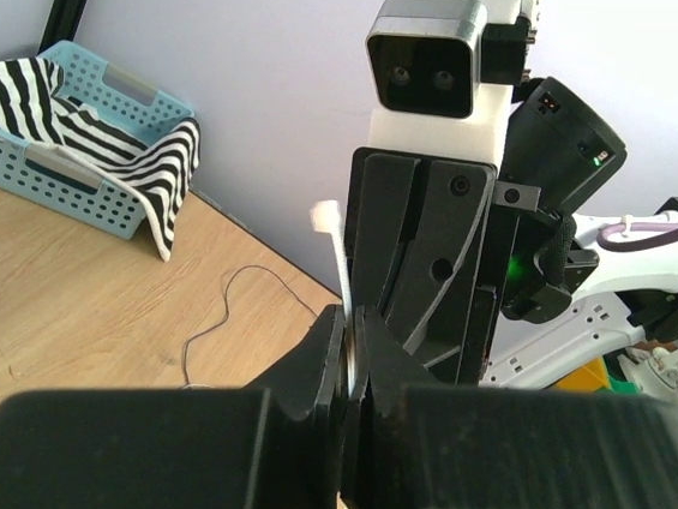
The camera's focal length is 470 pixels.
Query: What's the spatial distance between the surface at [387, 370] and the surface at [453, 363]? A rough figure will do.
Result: 5 inches.
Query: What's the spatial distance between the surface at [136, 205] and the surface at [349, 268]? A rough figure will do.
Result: 18 inches.
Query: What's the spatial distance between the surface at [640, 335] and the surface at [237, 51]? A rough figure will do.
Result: 26 inches.
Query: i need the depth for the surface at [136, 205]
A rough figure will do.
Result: 23 inches.
